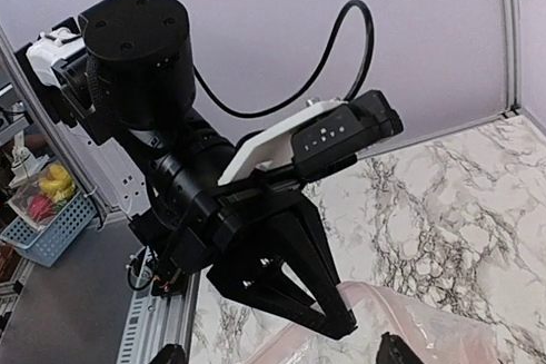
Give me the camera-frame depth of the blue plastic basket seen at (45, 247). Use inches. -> 30.8 inches
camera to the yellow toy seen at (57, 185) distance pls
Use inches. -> 34.1 inches
